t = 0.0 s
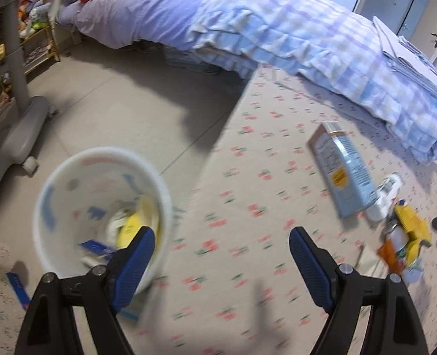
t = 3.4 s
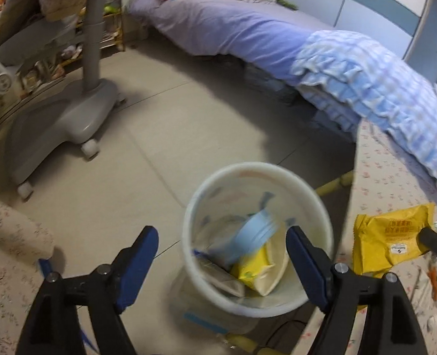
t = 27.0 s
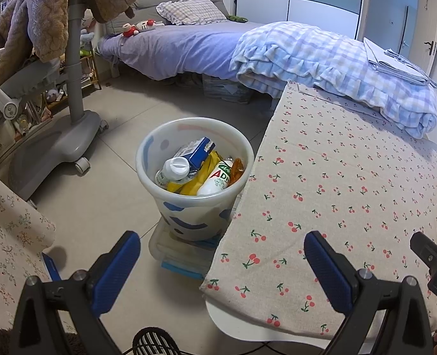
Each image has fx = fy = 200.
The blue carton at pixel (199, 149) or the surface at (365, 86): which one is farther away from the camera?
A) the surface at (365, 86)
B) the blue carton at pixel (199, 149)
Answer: A
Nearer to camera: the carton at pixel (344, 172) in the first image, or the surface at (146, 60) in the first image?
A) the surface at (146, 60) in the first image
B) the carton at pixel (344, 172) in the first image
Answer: B
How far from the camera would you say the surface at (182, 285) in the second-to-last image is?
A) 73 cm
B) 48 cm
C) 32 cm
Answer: C
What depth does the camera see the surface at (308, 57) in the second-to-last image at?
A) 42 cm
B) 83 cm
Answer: A
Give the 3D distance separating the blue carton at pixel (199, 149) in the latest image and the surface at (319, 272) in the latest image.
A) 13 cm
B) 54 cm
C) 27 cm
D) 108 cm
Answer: C
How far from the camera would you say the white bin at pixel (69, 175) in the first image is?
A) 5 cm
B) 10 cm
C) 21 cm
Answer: C
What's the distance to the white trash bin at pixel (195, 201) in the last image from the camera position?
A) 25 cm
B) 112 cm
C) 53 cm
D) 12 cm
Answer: A
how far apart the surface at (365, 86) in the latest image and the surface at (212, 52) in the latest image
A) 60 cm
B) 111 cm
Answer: A
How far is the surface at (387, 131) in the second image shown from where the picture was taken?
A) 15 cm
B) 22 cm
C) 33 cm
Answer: C
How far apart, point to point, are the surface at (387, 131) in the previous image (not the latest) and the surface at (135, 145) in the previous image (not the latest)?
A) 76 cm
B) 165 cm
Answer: A
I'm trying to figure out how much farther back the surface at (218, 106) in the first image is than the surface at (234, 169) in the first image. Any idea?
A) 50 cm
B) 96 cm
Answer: A
